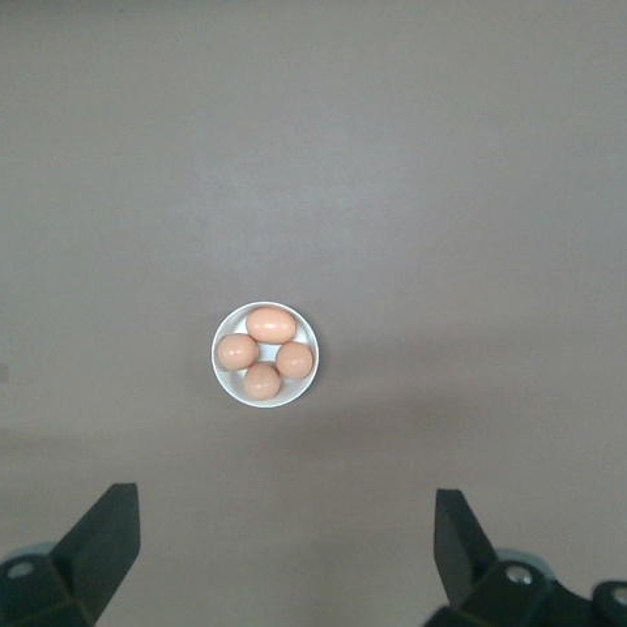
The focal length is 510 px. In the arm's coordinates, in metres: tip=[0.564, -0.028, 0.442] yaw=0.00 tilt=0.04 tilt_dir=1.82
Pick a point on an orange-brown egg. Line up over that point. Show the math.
Orange-brown egg: at (238, 352)
Going straight down, the gripper lands at: (316, 341)
Error right in the image: about -0.085 m
Error up in the image: about -0.009 m
Image right, in the arm's axes = (cos(yaw), sin(yaw)) = (cos(0.00), sin(0.00)) = (1.000, 0.000)
Image up, in the arm's axes = (-sin(yaw), cos(yaw)) = (0.000, 1.000)
Move = error right * image right + error up * image up = -0.085 * (1.000, 0.000) + (-0.009) * (0.000, 1.000) = (-0.085, -0.009) m
Goal = tip + move = (0.564, -0.028) + (-0.085, -0.009) = (0.479, -0.037) m
Length of the move = sqrt((-0.085)^2 + (-0.009)^2) = 0.085 m
Lined up before moving (within 0.02 m)? 0.085 >= 0.02, so no
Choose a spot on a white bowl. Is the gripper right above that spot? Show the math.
White bowl: at (230, 379)
Going straight down, the gripper lands at: (316, 341)
Error right in the image: about -0.097 m
Error up in the image: about -0.042 m
Image right, in the arm's axes = (cos(yaw), sin(yaw)) = (cos(0.00), sin(0.00)) = (1.000, 0.000)
Image up, in the arm's axes = (-sin(yaw), cos(yaw)) = (0.000, 1.000)
Move = error right * image right + error up * image up = -0.097 * (1.000, 0.000) + (-0.042) * (0.000, 1.000) = (-0.097, -0.042) m
Goal = tip + move = (0.564, -0.028) + (-0.097, -0.042) = (0.467, -0.070) m
Length of the move = sqrt((-0.097)^2 + (-0.042)^2) = 0.106 m
Lined up (within 0.02 m)? 0.106 >= 0.02, so no
